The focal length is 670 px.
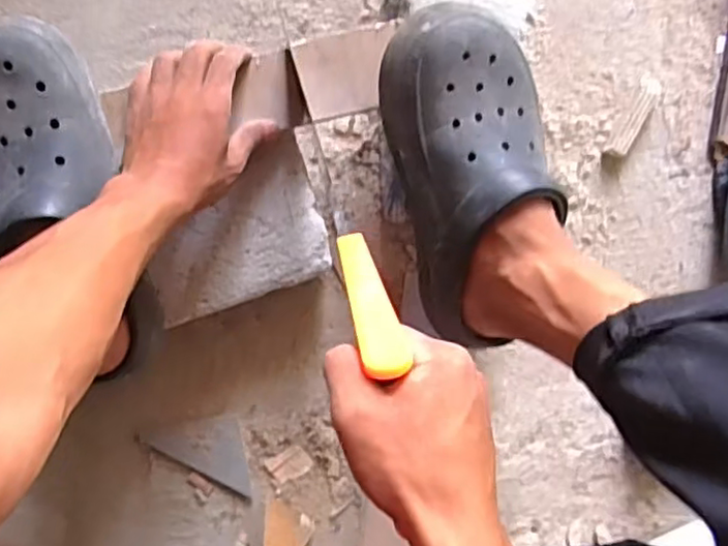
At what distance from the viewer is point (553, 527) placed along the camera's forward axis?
70.6 centimetres

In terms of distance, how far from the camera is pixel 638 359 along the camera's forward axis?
0.397 meters

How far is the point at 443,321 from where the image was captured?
56.7 cm

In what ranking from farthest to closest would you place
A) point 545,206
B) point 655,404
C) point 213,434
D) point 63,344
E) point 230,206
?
point 213,434 → point 230,206 → point 545,206 → point 655,404 → point 63,344

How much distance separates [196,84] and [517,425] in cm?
45.4

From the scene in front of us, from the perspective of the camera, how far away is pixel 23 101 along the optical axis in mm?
453

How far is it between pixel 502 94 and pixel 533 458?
0.377m

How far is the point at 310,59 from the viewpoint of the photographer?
1.762ft

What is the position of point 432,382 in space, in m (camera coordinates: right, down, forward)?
(0.030, 0.051, 0.309)

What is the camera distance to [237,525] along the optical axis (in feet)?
2.147

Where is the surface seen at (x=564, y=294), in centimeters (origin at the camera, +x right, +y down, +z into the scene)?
(13.1, 1.6, 45.8)

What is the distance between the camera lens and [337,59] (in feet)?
1.778

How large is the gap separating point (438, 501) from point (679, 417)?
0.503ft

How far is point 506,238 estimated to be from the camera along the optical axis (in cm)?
49.3

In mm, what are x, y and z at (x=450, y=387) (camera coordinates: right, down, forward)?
(38, 53, 309)

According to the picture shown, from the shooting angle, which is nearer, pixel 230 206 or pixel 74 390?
pixel 74 390

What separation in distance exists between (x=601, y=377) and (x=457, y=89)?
0.223 m

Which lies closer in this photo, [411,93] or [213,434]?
[411,93]

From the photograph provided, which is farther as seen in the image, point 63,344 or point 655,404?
point 655,404

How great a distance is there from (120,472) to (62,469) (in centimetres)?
5.4

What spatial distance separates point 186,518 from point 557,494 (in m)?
0.383

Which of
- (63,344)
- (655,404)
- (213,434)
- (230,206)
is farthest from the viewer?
(213,434)

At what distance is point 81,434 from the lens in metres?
0.612
